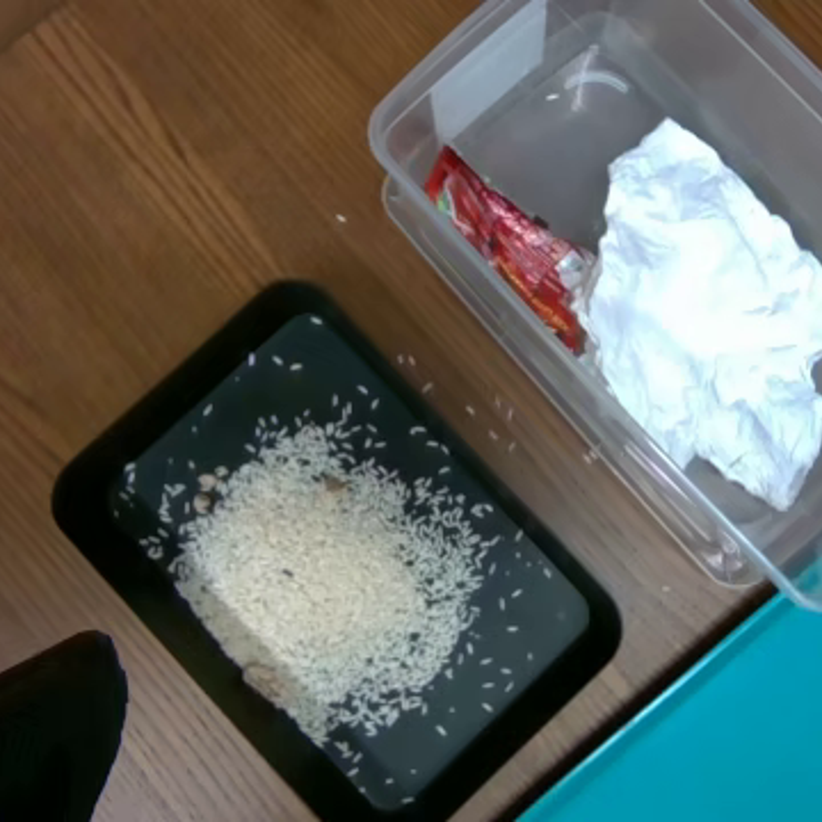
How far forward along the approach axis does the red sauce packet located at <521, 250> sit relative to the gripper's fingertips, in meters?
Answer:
around 0.356 meters
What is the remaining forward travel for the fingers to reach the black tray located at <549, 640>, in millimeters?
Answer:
around 254 millimeters
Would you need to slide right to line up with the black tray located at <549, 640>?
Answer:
yes
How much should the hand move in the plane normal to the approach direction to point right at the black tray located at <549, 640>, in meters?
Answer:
right: 0.038 meters; down: 0.231 meters
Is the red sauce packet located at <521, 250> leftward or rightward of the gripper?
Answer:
right
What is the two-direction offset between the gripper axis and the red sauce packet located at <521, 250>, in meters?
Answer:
right: 0.022 meters; down: 0.032 meters
